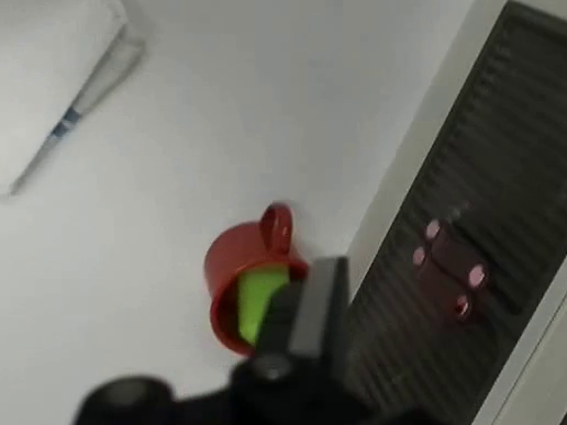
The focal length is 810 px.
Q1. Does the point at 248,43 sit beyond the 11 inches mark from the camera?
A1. Yes

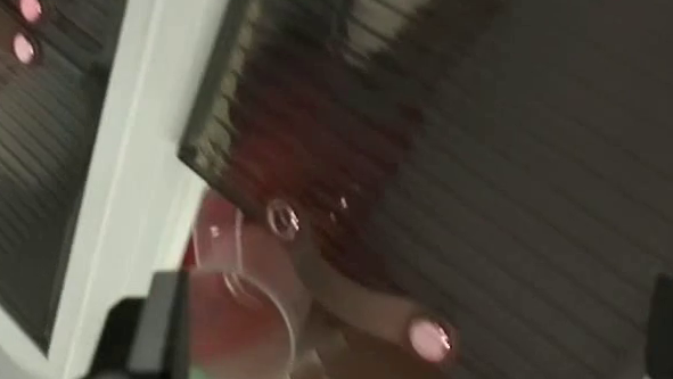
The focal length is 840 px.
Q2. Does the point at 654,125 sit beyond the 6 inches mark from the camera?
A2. Yes

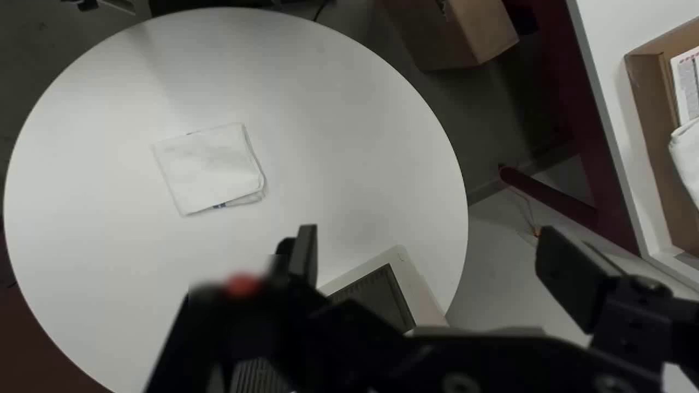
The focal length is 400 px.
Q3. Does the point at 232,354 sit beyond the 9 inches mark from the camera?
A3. No

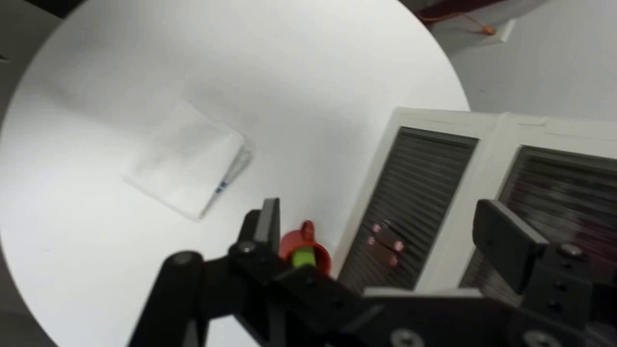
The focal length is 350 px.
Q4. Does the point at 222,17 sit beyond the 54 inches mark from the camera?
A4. No

